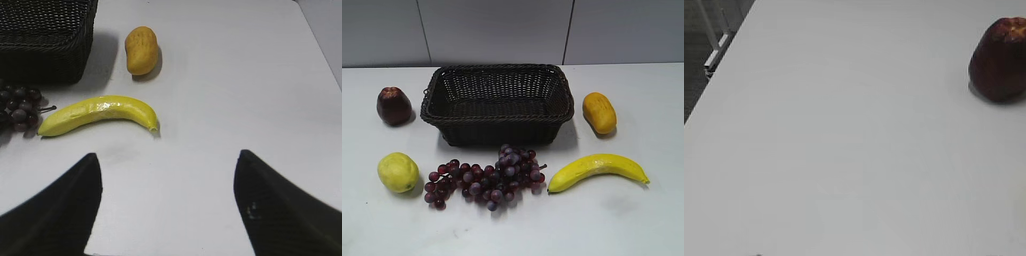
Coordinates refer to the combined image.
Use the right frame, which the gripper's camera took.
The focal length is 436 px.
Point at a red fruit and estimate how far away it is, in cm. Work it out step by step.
Pixel: (1006, 58)
Opposite edges: (994, 102), (1018, 17)
Size in pixels = sqrt((1018 - 994)**2 + (102 - 17)**2) = 88 px
True size ~ 10.0 cm
Distance from the camera = focal length * true size / size in pixels = 436 * 10.0 / 88 = 49.5 cm
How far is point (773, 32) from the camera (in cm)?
66.2
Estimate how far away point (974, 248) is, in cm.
42.3
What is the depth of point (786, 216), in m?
0.456
